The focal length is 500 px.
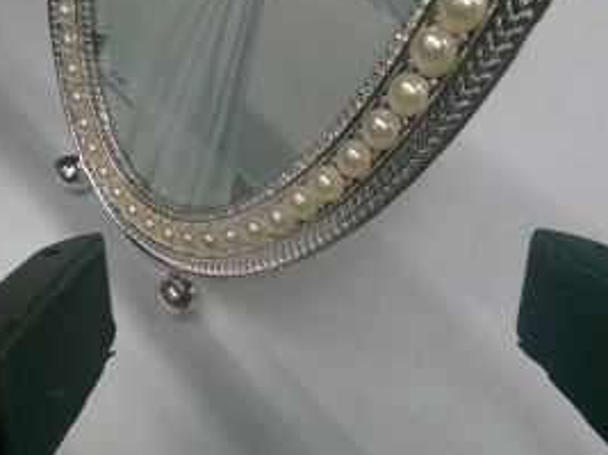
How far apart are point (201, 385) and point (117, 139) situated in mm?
73

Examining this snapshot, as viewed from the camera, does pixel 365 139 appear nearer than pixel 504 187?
Yes

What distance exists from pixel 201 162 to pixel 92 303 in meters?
0.052

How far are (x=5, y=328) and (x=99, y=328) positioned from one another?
2.4 centimetres

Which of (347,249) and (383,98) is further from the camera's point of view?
(347,249)

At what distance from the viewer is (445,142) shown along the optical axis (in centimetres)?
8.5

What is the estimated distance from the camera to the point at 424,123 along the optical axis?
0.085 meters

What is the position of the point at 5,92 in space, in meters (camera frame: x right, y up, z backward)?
(-0.110, 0.050, -0.174)

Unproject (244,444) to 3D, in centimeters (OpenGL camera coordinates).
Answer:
(-1.5, -5.6, -12.7)

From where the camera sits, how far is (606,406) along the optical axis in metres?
0.079

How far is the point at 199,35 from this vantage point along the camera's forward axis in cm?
11.6

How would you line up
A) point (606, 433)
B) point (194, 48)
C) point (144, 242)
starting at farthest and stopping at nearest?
point (144, 242)
point (194, 48)
point (606, 433)

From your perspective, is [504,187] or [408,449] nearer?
[408,449]

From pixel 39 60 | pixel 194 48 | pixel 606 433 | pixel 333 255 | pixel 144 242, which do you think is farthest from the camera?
pixel 39 60

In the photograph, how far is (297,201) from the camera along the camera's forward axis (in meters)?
0.102

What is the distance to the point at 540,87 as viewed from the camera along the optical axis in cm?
24.2

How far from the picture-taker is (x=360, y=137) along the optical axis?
9.2 centimetres

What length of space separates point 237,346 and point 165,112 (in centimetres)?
6.8

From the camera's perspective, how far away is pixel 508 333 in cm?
16.3

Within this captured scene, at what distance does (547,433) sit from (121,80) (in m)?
0.157

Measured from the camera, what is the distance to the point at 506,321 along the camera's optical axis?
0.165 m

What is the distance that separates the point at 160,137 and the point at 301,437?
0.088 metres

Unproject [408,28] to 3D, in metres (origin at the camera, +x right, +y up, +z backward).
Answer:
(0.018, 0.034, -0.084)
